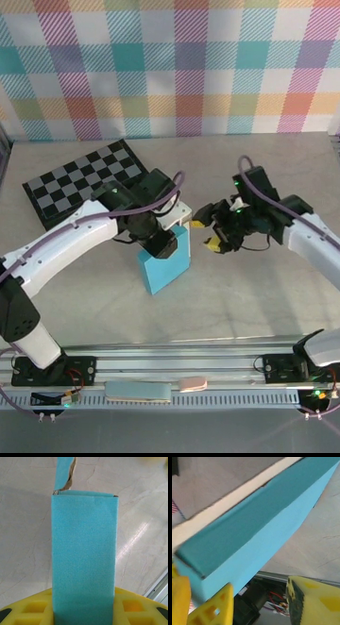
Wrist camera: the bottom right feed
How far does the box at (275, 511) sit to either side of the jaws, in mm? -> Right by 30 millimetres
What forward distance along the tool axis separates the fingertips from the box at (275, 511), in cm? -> 6.5 centimetres
